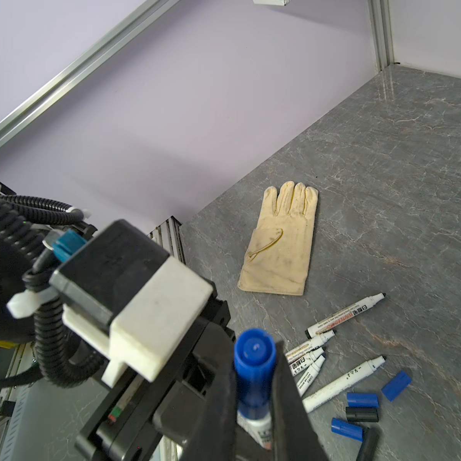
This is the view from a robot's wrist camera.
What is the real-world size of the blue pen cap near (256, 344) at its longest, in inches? 1.2 inches
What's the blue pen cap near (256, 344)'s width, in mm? 11 millimeters
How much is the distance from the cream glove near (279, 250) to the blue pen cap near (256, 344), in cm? 41.7 centimeters
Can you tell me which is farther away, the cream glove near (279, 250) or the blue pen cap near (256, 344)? the cream glove
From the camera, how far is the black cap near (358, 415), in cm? 29.6 centimeters
